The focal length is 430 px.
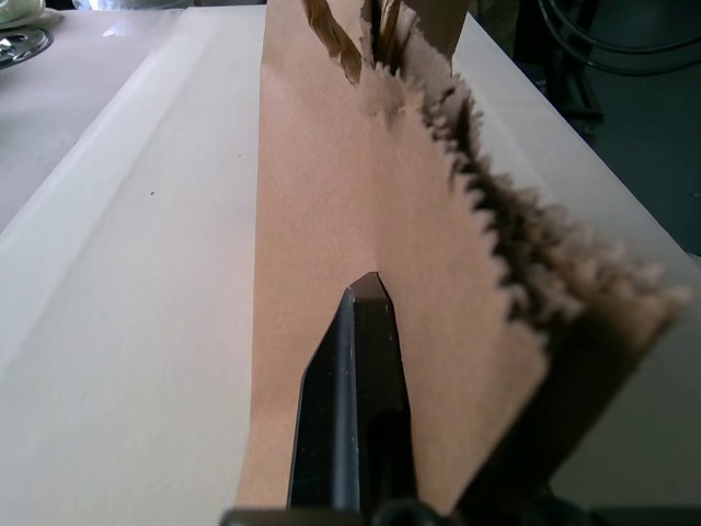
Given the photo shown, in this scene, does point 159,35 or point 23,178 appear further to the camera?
point 159,35

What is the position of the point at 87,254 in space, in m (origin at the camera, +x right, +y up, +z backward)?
(-0.131, 0.006, -0.212)

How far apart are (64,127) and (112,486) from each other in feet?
0.954

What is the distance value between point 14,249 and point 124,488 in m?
0.150

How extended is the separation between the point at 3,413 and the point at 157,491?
68 millimetres

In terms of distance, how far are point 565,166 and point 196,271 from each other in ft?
0.680

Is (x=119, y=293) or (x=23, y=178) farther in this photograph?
(x=23, y=178)

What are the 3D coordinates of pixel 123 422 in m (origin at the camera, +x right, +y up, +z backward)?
(-0.082, -0.056, -0.153)

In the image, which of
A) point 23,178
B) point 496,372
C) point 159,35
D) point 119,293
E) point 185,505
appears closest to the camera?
point 496,372

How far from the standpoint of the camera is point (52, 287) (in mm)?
197

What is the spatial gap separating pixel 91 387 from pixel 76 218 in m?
0.114

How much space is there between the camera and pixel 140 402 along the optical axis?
159 millimetres

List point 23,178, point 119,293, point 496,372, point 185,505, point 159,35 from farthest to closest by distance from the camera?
point 159,35 > point 23,178 > point 119,293 > point 185,505 > point 496,372

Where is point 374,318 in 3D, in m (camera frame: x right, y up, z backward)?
(0.004, -0.009, -0.073)

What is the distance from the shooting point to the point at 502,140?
0.266 m

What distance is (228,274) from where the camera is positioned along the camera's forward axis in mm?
196

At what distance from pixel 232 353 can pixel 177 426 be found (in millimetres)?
32

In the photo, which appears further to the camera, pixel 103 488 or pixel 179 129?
pixel 179 129

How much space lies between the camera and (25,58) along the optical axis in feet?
1.428

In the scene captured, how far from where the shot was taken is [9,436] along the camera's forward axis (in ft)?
0.484

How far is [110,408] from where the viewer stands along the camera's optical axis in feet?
0.515

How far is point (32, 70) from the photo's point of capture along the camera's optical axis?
1.358ft

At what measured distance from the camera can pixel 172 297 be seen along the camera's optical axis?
0.628 feet
